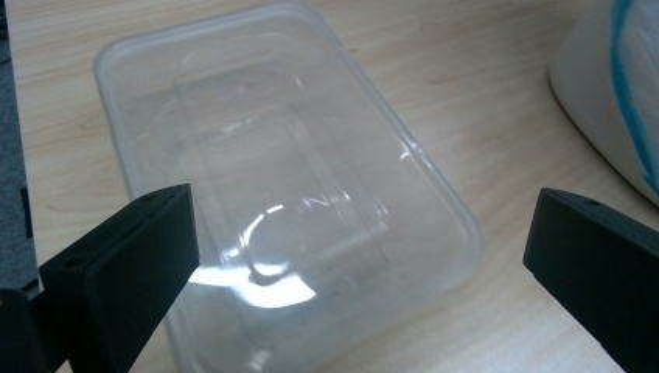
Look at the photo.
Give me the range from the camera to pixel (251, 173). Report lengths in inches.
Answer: 8.2 inches
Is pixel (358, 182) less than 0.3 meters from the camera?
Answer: Yes
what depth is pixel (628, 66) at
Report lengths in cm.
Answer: 19.3 centimeters
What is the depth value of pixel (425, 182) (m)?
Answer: 0.216 meters
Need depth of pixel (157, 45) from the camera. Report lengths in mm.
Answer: 254 millimeters
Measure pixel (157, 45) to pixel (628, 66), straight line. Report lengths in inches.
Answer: 12.2 inches
